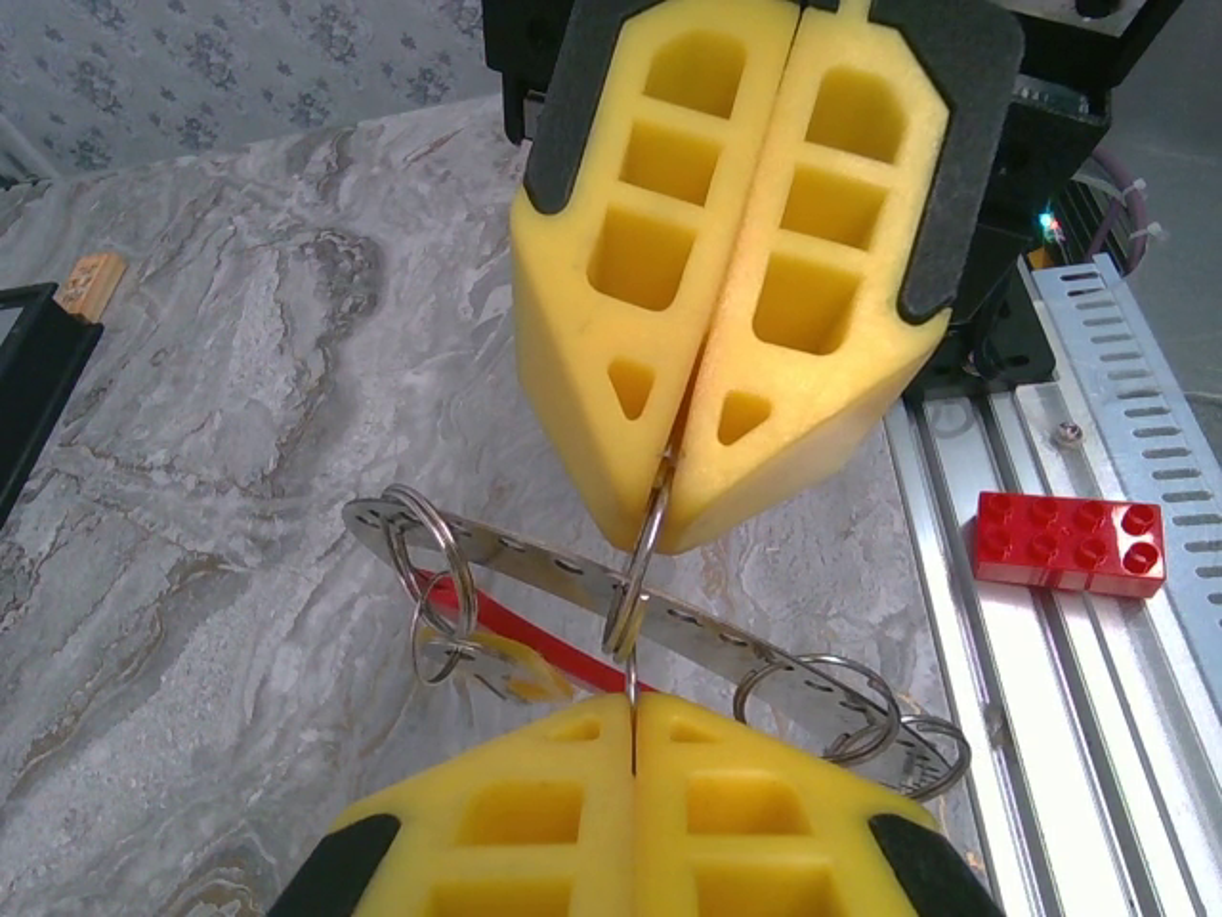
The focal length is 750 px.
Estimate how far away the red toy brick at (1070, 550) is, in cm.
29.5
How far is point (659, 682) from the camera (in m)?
0.311
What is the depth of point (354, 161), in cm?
56.8
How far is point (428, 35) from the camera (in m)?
0.625
